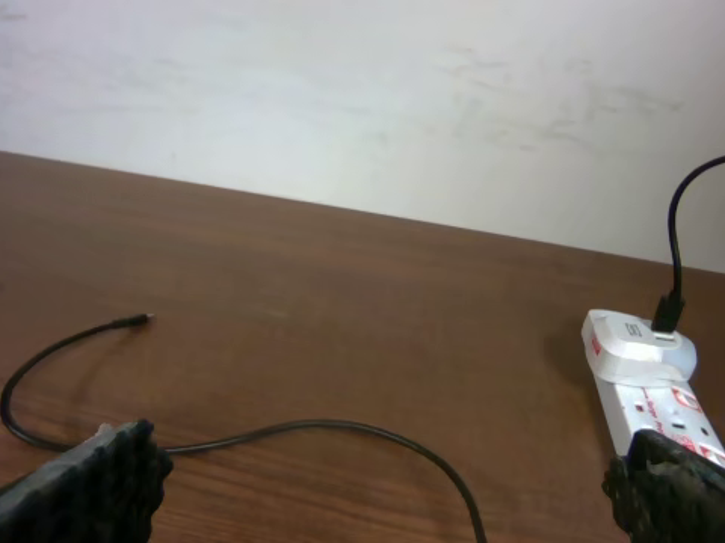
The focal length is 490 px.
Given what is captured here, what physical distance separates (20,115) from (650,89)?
77.5cm

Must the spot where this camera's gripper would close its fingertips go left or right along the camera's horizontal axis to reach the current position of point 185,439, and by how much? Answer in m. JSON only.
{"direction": "left", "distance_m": 0.113}

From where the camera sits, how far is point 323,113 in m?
0.590

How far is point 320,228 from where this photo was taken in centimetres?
58.1

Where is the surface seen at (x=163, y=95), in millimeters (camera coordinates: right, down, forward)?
(-243, -217, 616)

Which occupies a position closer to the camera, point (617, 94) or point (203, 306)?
point (203, 306)

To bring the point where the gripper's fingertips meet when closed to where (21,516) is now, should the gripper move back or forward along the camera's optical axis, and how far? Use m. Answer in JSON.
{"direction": "back", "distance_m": 0.031}

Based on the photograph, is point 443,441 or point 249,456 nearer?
point 249,456

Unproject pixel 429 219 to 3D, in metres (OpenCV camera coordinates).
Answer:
(0.087, -0.067, 0.628)

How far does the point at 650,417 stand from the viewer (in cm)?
31.5

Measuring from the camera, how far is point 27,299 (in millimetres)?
412

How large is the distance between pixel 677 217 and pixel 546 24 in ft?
0.918

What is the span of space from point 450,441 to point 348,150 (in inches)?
15.55

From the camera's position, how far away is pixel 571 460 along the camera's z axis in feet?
1.022

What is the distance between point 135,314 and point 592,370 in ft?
1.189

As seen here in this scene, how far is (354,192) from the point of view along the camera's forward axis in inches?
24.77

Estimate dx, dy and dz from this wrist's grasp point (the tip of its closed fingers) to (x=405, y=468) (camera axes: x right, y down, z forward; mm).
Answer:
(20, 85, 202)

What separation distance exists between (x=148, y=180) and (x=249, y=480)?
0.493m

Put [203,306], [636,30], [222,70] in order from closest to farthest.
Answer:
[203,306], [636,30], [222,70]

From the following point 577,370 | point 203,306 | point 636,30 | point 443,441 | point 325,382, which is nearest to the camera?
point 443,441

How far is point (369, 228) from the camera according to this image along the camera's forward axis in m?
0.595

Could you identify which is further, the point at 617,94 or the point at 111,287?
the point at 617,94

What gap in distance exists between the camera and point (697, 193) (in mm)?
551

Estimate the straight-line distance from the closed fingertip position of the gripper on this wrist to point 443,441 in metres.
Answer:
0.241

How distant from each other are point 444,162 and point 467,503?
41.3 cm

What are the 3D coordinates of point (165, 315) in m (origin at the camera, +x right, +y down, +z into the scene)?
(-0.159, 0.036, 0.408)

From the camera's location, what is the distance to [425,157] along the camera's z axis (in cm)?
59.2
